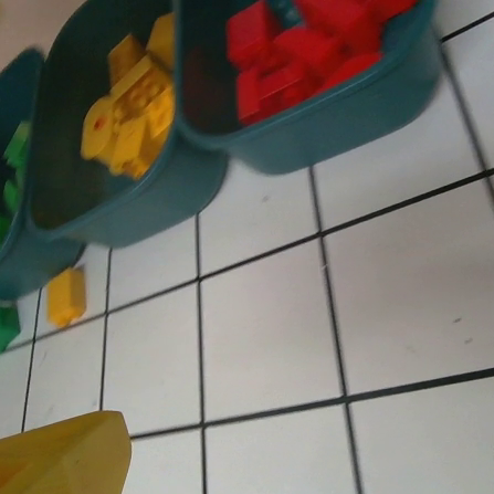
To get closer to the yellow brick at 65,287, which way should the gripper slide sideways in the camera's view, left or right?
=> left
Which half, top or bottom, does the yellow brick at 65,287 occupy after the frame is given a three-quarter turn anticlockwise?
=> top
